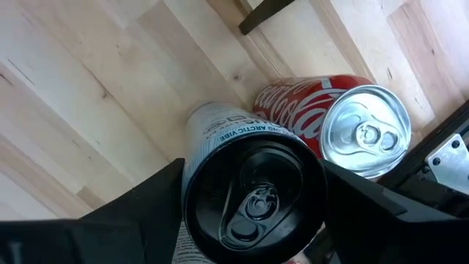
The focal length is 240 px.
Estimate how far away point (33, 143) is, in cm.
20.6
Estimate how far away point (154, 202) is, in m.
0.068
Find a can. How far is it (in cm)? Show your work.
Pixel: (254, 194)
Edge pixels: (182, 180), (326, 190)
Size in the image = sqrt((326 - 182)^2 + (190 - 180)^2) = 144 px
Actual size: about 5.4 cm
Depth = focal length * actual size / size in the image = 240 * 5.4 / 144 = 9.0 cm
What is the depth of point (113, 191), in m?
0.228
